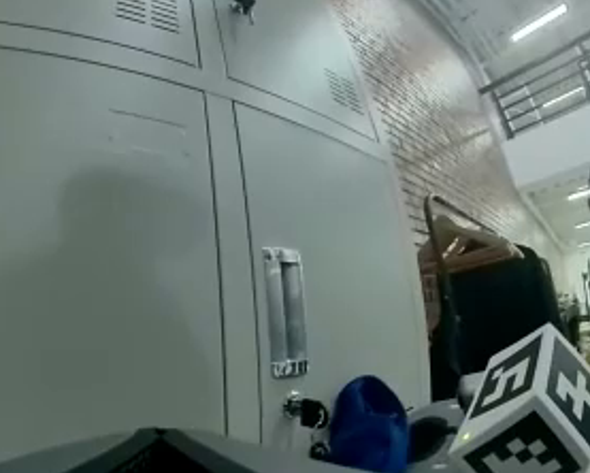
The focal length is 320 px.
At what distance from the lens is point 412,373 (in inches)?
15.49

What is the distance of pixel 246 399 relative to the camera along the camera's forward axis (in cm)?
22.1

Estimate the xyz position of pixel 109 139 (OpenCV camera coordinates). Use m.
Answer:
(-0.128, -0.075, 0.204)

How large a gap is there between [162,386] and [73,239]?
0.371 ft

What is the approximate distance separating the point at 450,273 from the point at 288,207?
0.975 meters

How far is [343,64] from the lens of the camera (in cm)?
52.6

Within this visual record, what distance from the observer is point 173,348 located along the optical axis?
0.192 m

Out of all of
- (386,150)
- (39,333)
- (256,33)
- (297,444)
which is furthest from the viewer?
(386,150)

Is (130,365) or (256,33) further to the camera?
(256,33)

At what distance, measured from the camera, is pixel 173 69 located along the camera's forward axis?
26.9 cm

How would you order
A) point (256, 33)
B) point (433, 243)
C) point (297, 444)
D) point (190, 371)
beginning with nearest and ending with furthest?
point (190, 371), point (297, 444), point (256, 33), point (433, 243)

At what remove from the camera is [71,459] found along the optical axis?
6.0 centimetres

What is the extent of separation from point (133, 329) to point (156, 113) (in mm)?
174

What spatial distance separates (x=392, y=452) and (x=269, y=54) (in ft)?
1.401

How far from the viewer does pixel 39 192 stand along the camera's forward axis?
0.157 meters

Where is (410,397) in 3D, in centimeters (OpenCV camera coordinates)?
(14.8, 18.5, 37.9)

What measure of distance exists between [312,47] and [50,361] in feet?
1.679

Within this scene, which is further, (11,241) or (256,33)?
(256,33)

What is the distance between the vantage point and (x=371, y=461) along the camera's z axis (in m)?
0.232

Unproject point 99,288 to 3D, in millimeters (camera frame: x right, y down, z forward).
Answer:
(-117, 31, 168)

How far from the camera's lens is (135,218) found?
0.200 m

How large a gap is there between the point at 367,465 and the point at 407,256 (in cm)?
27.9

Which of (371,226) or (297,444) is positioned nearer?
(297,444)
